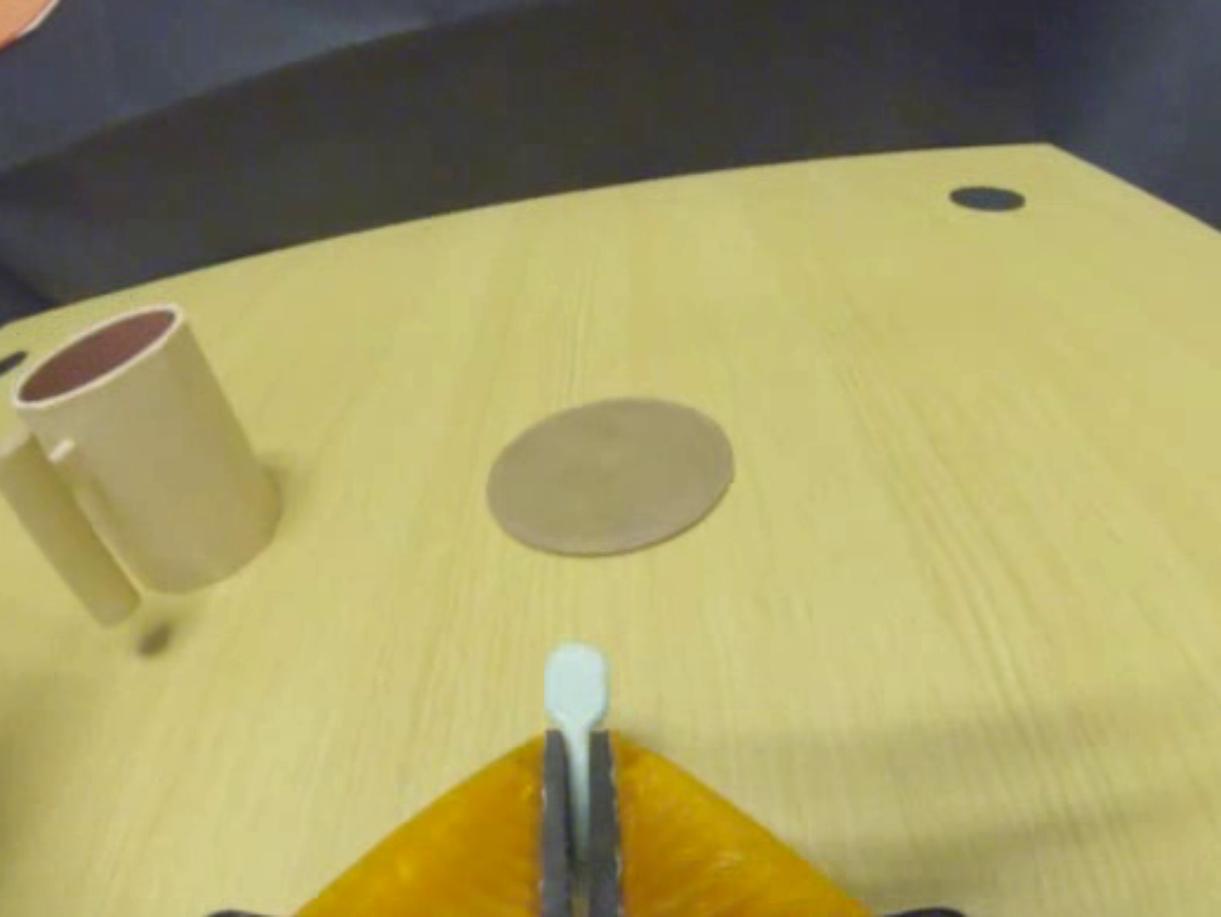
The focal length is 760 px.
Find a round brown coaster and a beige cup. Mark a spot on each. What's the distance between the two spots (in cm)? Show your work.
Round brown coaster: at (611, 477), depth ~ 27.9 cm
Beige cup: at (147, 453), depth ~ 22.7 cm
Offset in the image plane ~ 15.9 cm
Depth offset = 27.9 - 22.7 = 5.2 cm
Distance = sqrt(offset in the image plane**2 + depth offset**2) = sqrt(15.9**2 + 5.2**2) = 16.7 cm
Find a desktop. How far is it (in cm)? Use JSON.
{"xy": [1078, 533], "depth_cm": 20.5}
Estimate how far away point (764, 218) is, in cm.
48.7
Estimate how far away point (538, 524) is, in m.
0.261
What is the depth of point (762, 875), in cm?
8.9
